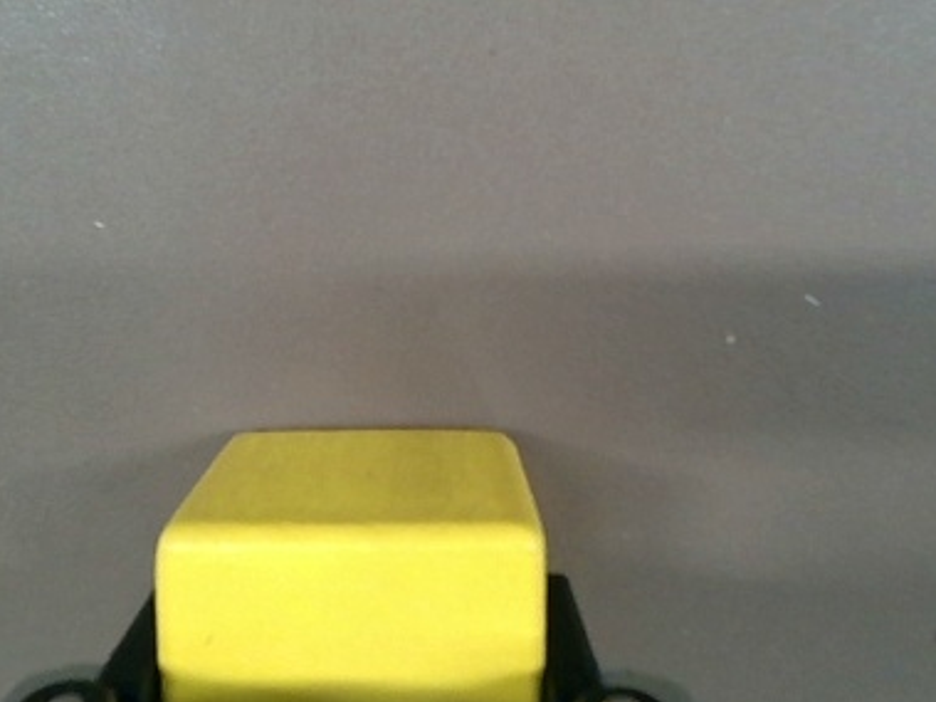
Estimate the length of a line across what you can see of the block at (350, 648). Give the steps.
True span ≈ 4.8 cm
Edges: (161, 648), (542, 648)
Span in pixels = 542 - 161 = 381 px
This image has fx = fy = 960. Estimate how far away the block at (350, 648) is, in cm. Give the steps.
Depth = focal length * true span / span in pixels = 960 * 4.8 / 381 = 12.1 cm
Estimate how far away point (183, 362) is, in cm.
17.0
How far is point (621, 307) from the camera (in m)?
0.17
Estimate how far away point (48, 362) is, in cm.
17.0
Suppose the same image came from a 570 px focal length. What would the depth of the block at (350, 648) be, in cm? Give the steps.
Depth = focal length * true span / span in pixels = 570 * 4.8 / 381 = 7.2 cm
